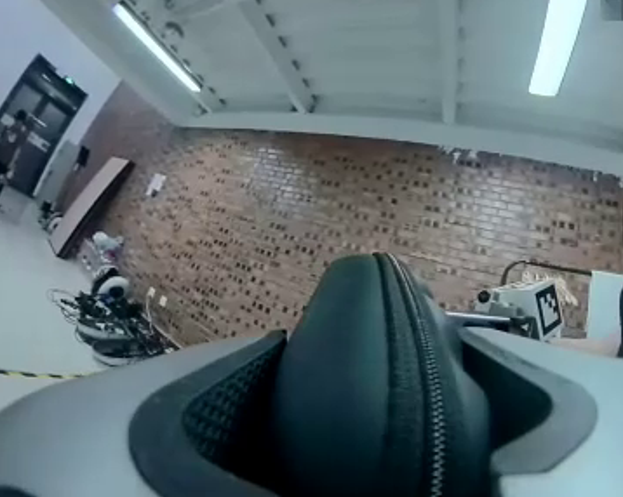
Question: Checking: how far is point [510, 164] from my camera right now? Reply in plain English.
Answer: Around 1.53m.

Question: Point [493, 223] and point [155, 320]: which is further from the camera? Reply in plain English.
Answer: Probably point [155, 320].

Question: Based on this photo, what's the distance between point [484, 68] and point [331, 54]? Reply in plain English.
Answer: Estimated: 1.27m.

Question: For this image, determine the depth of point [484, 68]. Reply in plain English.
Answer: Around 1.33m.

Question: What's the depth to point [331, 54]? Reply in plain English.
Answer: 1.85m from the camera.

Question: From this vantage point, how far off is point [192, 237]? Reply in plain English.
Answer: Point [192, 237] sits about 2.69m away.

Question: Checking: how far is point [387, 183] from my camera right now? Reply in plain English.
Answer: That's 1.93m.

